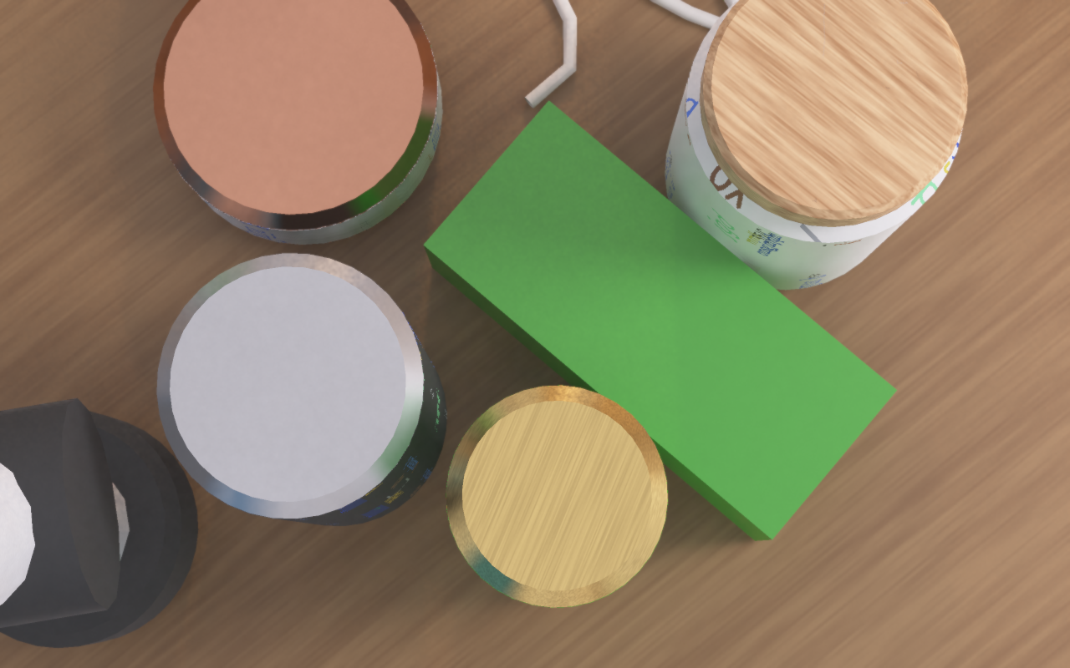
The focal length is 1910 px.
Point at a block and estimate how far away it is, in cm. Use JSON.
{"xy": [657, 322], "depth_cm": 54.7}
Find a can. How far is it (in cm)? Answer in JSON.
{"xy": [301, 393], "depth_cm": 46.7}
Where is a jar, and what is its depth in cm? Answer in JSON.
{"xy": [816, 130], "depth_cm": 48.1}
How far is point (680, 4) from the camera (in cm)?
59.8
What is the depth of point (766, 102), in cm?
48.2
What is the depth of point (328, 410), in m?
0.466
